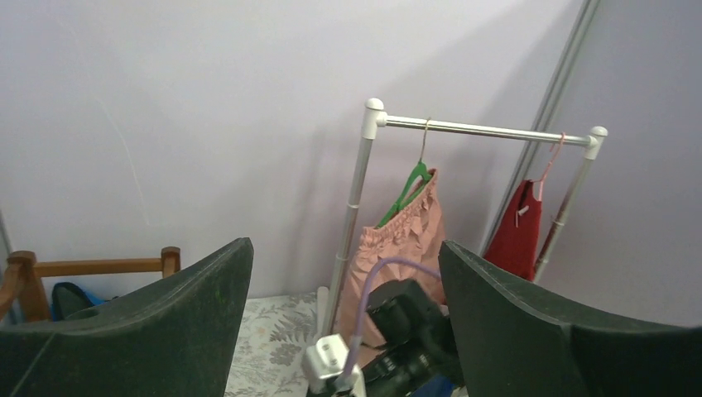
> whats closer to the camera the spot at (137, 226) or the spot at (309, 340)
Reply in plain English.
Comparing how far the spot at (137, 226) and the spot at (309, 340) are from the camera, the nearer is the spot at (137, 226).
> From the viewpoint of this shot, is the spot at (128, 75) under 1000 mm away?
yes
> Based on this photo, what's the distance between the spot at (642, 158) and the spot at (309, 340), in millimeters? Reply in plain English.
The real-world distance between the spot at (642, 158) and the spot at (309, 340) is approximately 832 mm.
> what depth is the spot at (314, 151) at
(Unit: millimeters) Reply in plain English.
The range from the camera to the spot at (314, 151) is 781 mm.
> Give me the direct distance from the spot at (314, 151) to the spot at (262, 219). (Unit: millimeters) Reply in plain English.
Straight-line distance, the spot at (314, 151) to the spot at (262, 219): 196 mm.
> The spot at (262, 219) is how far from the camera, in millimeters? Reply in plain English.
From the lens, the spot at (262, 219) is about 811 mm away.
